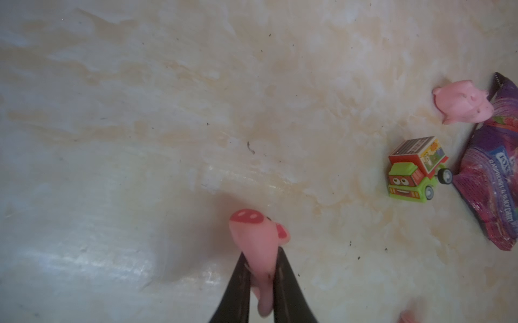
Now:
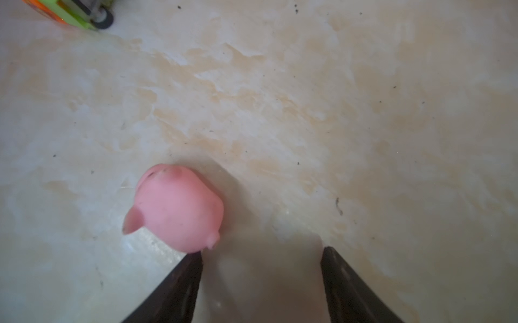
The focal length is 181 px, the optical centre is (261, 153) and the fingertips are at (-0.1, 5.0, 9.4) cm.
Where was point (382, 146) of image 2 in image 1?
[271, 89]
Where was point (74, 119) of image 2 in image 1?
out of view
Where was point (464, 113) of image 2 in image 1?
[321, 48]
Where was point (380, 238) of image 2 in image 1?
[285, 159]
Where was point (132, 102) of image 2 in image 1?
out of view
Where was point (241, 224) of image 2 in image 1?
[172, 194]
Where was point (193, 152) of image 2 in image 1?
[91, 146]
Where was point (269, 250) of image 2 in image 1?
[205, 203]
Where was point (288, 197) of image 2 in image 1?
[208, 155]
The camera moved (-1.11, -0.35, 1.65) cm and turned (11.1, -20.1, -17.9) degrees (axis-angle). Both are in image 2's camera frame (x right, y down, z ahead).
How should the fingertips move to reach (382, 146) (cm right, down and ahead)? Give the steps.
In image 1: (271, 89)
Lens distortion: small
With the camera's turn undone = (271, 89) rotated by (-11.1, 20.1, 17.9) degrees = (351, 138)
Parallax in x = 351 - 382 = -31 px
Pixels from centre = 351 - 261 = 90 px
Depth = (focal length × move right - pixels from centre × move ahead) / parallax = (181 × (-1.11) - 90 × 1.65) / (-31) = (-200.91 - 148.5) / (-31) = -349.41 / (-31) = 11.3 cm
Right of the camera = (x - centre x) × depth / focal length = (382 - 261) × 11.3 / 181 = 7.6 cm
Down from the camera = (y - centre y) × depth / focal length = (146 - 153) × 11.3 / 181 = -0.4 cm
From the fingertips = (right, down, depth) - fingertips = (7.6, -0.4, 11.3) - (-0.1, 5.0, 9.4) = (7.7, -5.4, 1.9) cm
If I closed now, would that point be between the fingertips? no
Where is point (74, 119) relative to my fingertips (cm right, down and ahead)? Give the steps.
In image 1: out of view, so can't triangulate
Depth by eye ≈ 11.0 cm
Right of the camera ≈ -11.4 cm
Down from the camera ≈ -1.9 cm
From the fingertips = (right, down, depth) - fingertips = (-11.4, -1.9, 11.0) - (-0.1, 5.0, 9.4) = (-11.3, -6.9, 1.6) cm
If I closed now, would that point be between the fingertips? no
